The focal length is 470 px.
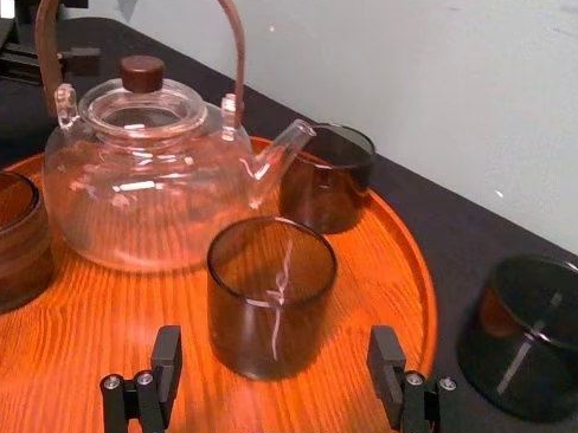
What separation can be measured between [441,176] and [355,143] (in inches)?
4.99

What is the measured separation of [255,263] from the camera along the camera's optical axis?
0.900 feet

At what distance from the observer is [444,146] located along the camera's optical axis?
433 mm

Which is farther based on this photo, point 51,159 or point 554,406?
point 51,159

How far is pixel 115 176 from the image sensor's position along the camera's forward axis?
0.872 ft

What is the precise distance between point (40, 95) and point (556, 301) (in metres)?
0.544

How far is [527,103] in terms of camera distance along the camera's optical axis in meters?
0.367

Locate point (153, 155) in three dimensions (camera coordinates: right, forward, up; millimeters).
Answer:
(-80, 269, 36)

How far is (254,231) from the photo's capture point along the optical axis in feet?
0.860

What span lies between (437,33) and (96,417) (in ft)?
1.236

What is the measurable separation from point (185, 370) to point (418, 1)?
34.8cm

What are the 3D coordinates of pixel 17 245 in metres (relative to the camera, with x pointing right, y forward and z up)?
(-0.148, 0.245, -0.016)

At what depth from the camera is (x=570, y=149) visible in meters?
0.358

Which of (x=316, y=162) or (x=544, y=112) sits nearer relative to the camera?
(x=316, y=162)

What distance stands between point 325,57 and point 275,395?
14.51 inches

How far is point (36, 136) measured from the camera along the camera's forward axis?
0.448 metres

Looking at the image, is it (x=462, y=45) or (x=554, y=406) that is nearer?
(x=554, y=406)

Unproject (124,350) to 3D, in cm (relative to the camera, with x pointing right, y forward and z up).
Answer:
(-9.0, 25.3, -7.4)

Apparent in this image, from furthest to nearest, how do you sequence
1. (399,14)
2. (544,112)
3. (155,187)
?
(399,14), (544,112), (155,187)

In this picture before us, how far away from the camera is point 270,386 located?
9.70 inches

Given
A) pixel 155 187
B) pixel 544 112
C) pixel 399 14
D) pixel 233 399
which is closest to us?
pixel 233 399

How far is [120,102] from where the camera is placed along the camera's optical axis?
28.3cm

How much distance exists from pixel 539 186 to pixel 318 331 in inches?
9.85
